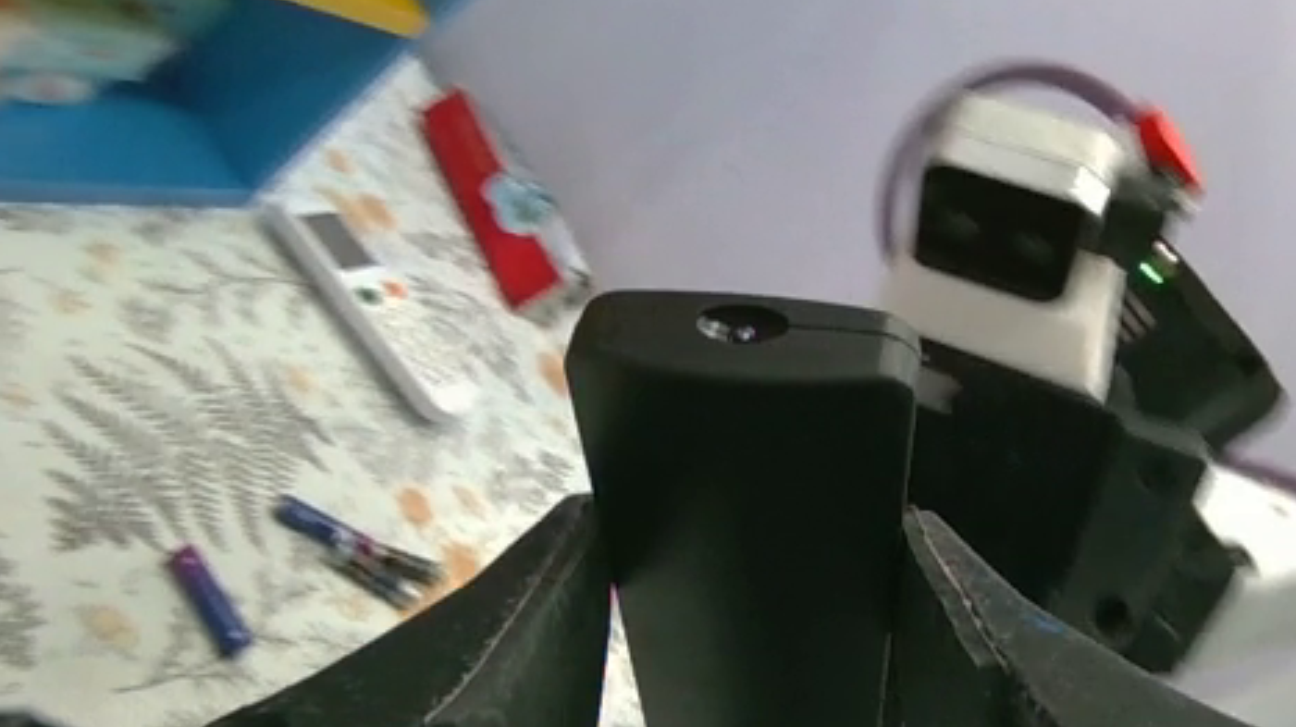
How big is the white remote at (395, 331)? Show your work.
True span: about 13.5 cm
Edge pixels: (297, 207), (461, 413)
Span in pixels = sqrt((461 - 297)^2 + (413 - 207)^2) = 263 px
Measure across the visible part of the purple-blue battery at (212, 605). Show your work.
True span: about 4.1 cm
Edge pixels: (180, 551), (240, 651)
Span in pixels = sqrt((240 - 180)^2 + (651 - 551)^2) = 117 px
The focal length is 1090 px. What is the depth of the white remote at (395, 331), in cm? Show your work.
Depth = focal length * true span / span in pixels = 1090 * 13.5 / 263 = 56.0 cm
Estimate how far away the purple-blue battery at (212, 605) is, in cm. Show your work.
Depth = focal length * true span / span in pixels = 1090 * 4.1 / 117 = 38.2 cm
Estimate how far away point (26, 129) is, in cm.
43.5
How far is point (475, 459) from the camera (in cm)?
59.7
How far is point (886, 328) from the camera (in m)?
0.120
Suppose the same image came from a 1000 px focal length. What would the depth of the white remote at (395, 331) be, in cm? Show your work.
Depth = focal length * true span / span in pixels = 1000 * 13.5 / 263 = 51.3 cm
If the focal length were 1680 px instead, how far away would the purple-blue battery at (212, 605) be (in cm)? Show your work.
Depth = focal length * true span / span in pixels = 1680 * 4.1 / 117 = 58.9 cm
